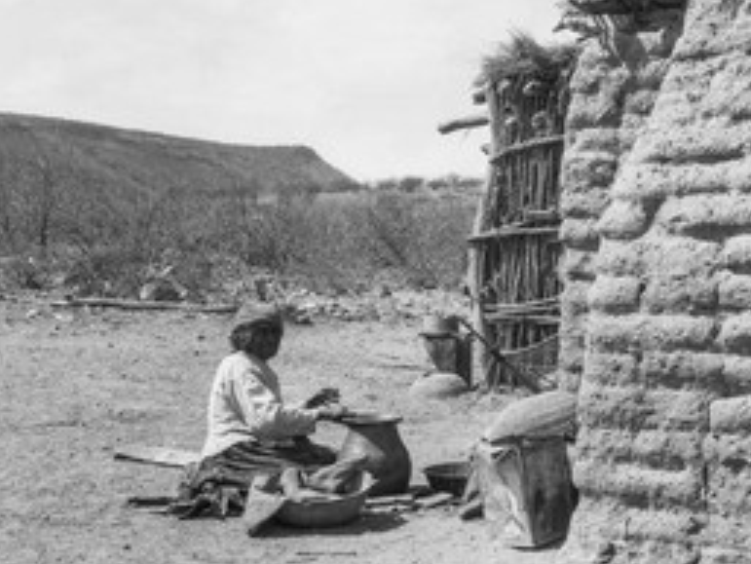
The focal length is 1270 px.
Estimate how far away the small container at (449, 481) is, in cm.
701.0
